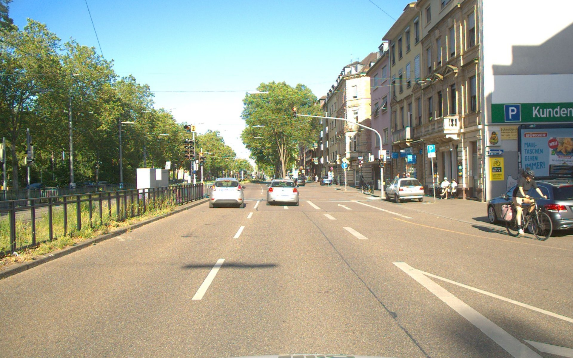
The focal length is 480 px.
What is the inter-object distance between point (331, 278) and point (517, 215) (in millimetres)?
8296

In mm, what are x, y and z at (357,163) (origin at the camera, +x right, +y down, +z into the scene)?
(9811, -1713, 71088)

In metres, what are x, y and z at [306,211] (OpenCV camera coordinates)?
(0.72, 1.53, 22.06)

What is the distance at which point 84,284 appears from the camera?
22.5 feet

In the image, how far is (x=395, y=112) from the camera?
4616cm

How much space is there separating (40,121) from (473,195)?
50.0 meters

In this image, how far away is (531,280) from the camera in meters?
7.45

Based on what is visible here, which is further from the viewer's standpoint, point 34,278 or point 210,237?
point 210,237

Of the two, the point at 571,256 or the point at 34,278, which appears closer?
the point at 34,278

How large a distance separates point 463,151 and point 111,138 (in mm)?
54862

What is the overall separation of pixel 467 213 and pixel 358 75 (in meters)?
52.1

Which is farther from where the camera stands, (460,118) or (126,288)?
(460,118)

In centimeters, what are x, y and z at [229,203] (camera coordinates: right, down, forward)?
(-307, 129, 2415)

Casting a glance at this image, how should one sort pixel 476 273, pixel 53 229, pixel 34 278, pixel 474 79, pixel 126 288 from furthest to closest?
pixel 474 79, pixel 53 229, pixel 476 273, pixel 34 278, pixel 126 288

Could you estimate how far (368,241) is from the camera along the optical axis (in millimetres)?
11782

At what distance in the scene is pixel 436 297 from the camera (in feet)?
20.6

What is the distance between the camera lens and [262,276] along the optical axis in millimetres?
7706

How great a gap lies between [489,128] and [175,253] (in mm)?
22089

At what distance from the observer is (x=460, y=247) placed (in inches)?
432

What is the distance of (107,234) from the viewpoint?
1174 cm

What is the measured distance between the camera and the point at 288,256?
933 cm

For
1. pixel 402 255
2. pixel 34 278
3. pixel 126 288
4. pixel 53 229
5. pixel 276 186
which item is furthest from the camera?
pixel 276 186

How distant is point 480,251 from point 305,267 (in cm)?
437
